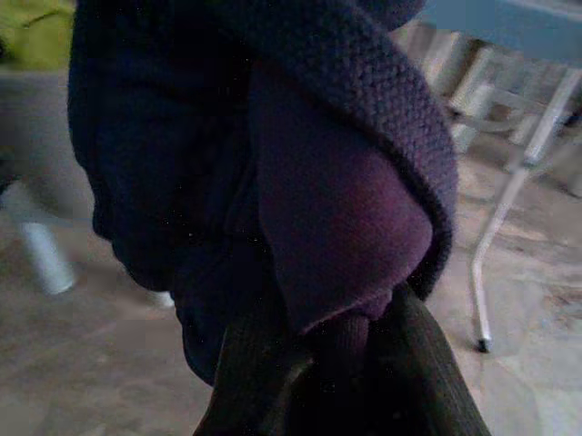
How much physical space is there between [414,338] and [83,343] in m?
0.969

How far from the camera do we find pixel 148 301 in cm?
91.8

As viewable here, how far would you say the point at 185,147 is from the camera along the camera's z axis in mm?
91

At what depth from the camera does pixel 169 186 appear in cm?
9.7

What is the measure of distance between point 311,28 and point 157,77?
0.044m

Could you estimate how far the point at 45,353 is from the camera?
32.69 inches

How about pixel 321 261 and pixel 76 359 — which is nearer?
pixel 321 261

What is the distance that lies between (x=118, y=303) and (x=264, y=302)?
0.961 m

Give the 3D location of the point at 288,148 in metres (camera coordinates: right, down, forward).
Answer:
(0.000, -0.010, 0.057)

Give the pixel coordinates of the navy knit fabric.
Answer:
(272, 163)

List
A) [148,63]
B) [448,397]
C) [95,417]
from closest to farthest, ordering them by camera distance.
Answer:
[448,397]
[148,63]
[95,417]

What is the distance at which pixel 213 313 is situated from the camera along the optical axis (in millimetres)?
100

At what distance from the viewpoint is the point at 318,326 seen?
0.060 m

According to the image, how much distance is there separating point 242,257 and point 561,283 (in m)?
1.322

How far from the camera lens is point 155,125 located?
89 millimetres

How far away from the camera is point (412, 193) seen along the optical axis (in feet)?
0.186

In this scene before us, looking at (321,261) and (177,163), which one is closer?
(321,261)

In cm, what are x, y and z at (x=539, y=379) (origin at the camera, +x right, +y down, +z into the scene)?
(59.9, 39.8, 88.8)
